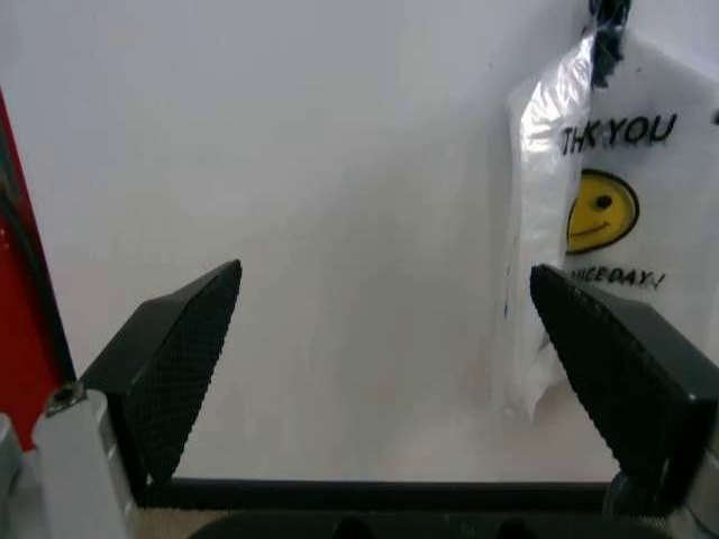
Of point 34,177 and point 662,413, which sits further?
point 34,177

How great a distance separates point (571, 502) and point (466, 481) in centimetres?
18.2

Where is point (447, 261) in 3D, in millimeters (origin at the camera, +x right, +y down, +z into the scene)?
(133, -13, 539)

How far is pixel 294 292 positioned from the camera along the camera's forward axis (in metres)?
0.564

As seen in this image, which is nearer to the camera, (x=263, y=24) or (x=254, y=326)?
(x=263, y=24)

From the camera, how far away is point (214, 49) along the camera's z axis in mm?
482

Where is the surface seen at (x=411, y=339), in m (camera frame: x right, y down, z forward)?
(0.085, 0.079, 0.573)

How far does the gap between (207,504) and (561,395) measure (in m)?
0.638

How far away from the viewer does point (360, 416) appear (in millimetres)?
614

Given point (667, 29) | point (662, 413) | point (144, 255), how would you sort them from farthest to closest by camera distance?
point (144, 255) > point (667, 29) > point (662, 413)

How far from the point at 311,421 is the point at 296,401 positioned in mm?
39

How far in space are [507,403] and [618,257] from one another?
220mm

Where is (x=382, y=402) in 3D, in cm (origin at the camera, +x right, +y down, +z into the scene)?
(4.1, 16.2, 60.4)

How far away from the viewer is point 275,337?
58.6 cm

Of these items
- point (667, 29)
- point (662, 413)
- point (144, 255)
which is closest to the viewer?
point (662, 413)

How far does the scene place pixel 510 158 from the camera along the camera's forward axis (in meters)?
0.498

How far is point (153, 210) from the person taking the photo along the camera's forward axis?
54.2 cm

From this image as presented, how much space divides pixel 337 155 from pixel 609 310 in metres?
0.447

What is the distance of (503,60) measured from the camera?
470 mm

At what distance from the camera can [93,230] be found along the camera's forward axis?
556mm

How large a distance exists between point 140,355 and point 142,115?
535mm

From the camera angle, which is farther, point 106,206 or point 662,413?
point 106,206

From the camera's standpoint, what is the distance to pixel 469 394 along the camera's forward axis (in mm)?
593
